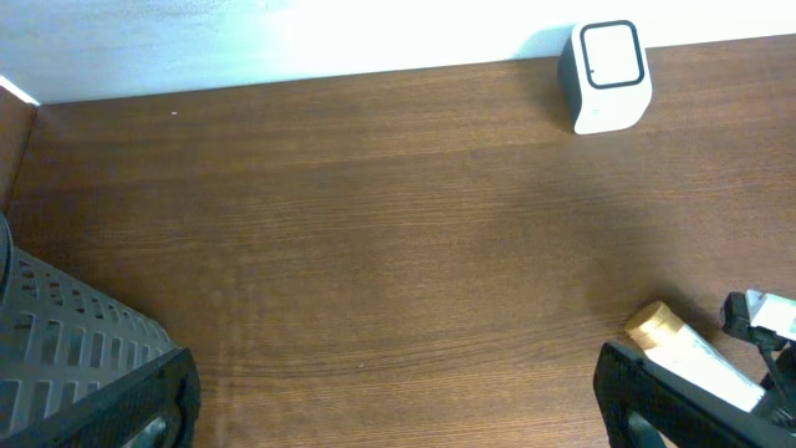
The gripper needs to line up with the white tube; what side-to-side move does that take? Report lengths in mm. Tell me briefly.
283 mm right, approximately.
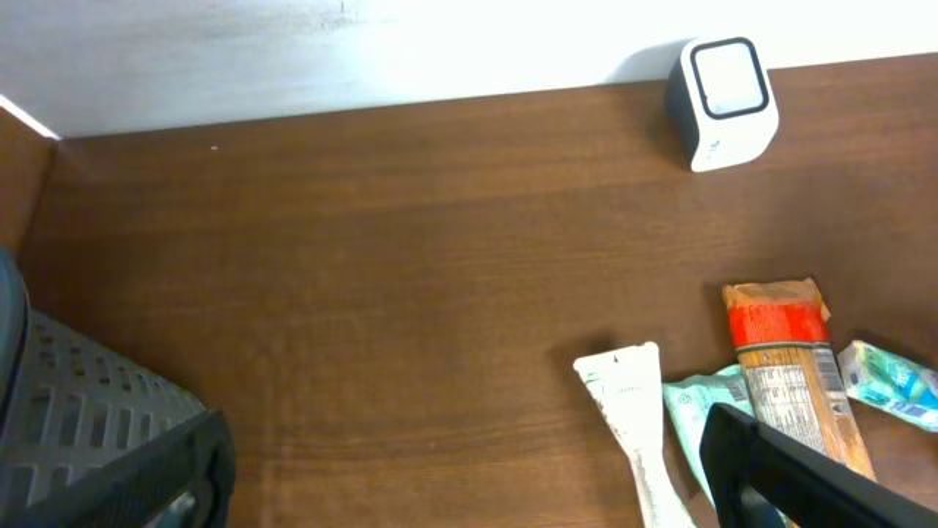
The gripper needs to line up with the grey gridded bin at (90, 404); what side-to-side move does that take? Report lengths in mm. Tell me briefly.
225 mm left, approximately.
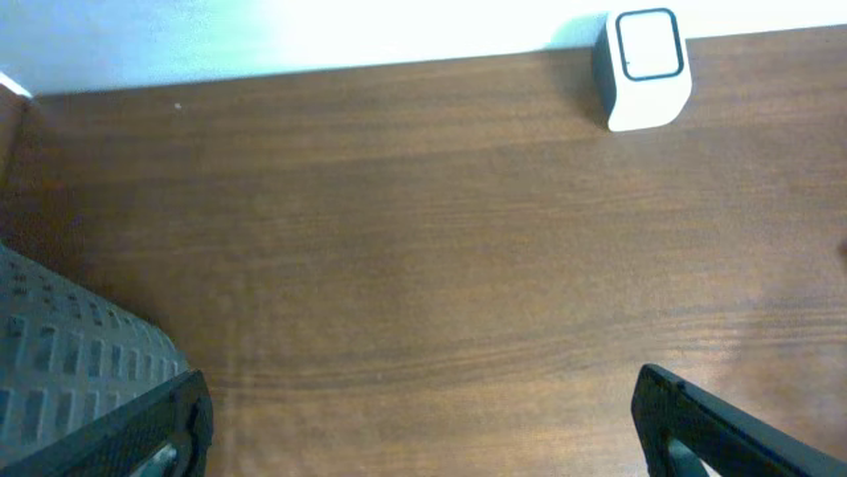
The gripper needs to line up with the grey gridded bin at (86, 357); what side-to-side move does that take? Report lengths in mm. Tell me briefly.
230 mm left, approximately.
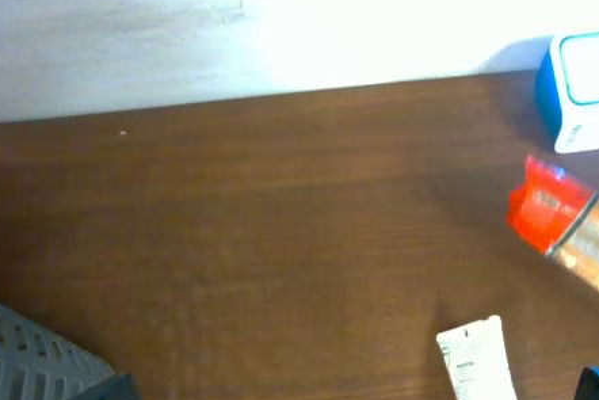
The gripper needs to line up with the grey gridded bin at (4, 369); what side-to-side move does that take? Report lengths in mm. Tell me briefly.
226 mm left, approximately.
